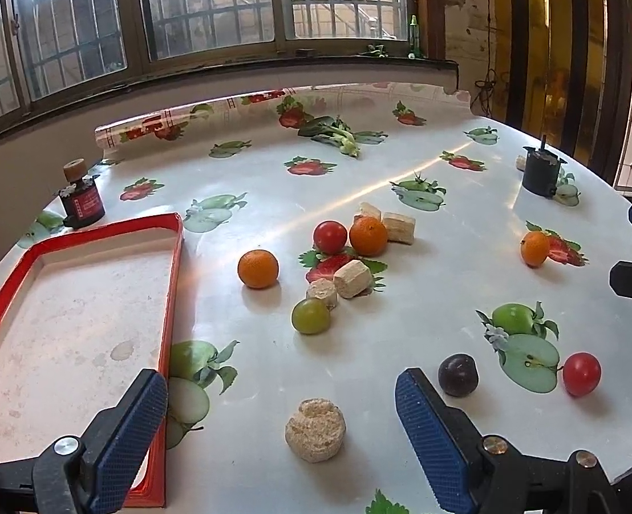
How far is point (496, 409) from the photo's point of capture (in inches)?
7.75

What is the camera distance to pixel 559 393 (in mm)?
199

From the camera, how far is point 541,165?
0.439m

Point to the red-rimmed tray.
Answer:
(166, 298)

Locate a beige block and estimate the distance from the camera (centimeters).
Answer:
(315,430), 16.9 centimeters

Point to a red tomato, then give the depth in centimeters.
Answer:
(331, 237), 33.0 centimeters

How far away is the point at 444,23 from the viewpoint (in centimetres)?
124.6

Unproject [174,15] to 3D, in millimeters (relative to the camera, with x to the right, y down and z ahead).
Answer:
(-608, -1130, 1243)

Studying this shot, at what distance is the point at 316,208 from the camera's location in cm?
41.8

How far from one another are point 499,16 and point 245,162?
151.6 centimetres

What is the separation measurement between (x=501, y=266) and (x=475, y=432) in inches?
11.32

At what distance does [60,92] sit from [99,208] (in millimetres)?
1395

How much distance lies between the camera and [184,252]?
0.353m

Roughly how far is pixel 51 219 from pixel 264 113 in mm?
476

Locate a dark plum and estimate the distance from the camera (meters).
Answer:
[458,374], 0.201 meters

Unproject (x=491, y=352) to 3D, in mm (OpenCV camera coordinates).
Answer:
(135, 69, 237)

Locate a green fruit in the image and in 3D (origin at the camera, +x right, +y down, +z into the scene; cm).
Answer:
(311,316), at (-0.3, 4.2, 24.8)

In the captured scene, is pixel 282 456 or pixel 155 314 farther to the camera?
pixel 155 314

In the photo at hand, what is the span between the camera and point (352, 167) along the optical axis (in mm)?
523

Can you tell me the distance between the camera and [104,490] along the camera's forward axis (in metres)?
0.054

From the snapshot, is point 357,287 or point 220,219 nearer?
point 357,287

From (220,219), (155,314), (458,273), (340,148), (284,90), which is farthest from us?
(284,90)
